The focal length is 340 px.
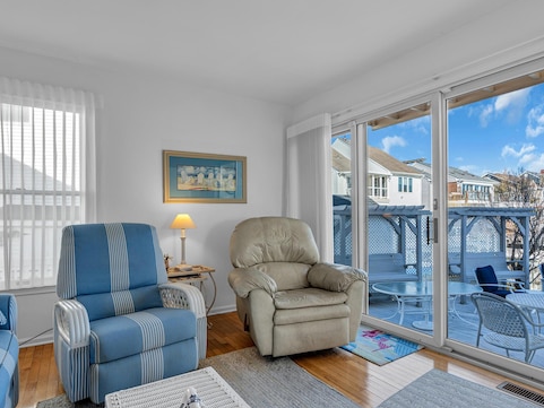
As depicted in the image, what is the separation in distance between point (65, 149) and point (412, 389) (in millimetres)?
3373

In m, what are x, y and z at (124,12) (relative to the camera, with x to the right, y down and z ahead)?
(-1.05, -1.35, 2.48)

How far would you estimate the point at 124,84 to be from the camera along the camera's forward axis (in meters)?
3.45

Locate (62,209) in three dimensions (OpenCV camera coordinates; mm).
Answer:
(-1893, 54, 3089)

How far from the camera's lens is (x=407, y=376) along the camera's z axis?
2309 mm

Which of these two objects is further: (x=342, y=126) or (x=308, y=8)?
(x=342, y=126)

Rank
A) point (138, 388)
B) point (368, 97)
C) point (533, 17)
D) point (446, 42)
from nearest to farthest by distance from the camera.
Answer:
point (138, 388) → point (533, 17) → point (446, 42) → point (368, 97)

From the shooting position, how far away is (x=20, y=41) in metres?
2.84

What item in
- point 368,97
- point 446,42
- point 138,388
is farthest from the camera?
point 368,97

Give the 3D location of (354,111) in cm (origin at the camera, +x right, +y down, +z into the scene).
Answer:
(84, -94, 354)

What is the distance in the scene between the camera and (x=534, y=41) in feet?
7.24

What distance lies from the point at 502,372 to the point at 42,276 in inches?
146

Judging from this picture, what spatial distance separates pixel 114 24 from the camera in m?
2.62

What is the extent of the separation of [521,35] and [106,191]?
11.6ft

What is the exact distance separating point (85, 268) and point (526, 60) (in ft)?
10.7

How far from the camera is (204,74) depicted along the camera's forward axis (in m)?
3.54

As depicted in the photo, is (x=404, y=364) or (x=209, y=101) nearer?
(x=404, y=364)

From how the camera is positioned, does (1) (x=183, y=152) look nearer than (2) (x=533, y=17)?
No

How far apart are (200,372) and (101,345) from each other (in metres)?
0.68

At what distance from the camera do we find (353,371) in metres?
2.42

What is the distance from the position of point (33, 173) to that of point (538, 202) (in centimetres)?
397

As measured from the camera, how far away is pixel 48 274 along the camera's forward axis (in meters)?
3.02

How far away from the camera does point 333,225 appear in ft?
12.7
